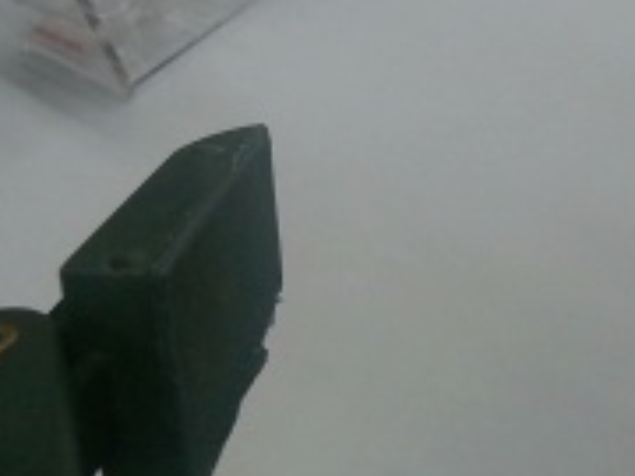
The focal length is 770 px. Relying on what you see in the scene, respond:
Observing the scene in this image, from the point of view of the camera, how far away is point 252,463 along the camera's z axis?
0.208 m

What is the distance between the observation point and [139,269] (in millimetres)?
74

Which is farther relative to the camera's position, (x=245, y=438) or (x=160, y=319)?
(x=245, y=438)

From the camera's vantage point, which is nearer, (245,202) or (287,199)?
(245,202)

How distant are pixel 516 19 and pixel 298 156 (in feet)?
0.365

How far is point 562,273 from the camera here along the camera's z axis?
0.221 meters

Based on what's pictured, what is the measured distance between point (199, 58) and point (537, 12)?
0.473 feet

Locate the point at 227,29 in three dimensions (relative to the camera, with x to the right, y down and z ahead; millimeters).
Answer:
(-38, -92, 344)

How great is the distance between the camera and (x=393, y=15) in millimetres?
327

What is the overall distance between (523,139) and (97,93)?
177 mm

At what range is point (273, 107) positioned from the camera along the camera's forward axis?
0.993 ft

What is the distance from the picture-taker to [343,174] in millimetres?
270

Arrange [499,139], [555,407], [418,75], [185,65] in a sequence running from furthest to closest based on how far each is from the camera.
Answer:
[185,65]
[418,75]
[499,139]
[555,407]

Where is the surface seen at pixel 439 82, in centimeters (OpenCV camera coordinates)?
(4.7, -6.0, 29.1)

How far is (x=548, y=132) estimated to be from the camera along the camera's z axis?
0.260 m

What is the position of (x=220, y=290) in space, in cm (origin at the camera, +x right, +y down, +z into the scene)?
(-1.0, 0.5, 8.6)

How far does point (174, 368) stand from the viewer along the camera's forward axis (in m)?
0.076

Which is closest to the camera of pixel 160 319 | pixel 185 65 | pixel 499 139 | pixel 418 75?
pixel 160 319

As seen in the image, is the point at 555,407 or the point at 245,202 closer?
the point at 245,202

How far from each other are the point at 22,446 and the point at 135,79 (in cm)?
27.8

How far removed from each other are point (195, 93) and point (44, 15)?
0.068m

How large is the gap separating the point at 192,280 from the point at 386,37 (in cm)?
25.8

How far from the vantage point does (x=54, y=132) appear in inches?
12.67
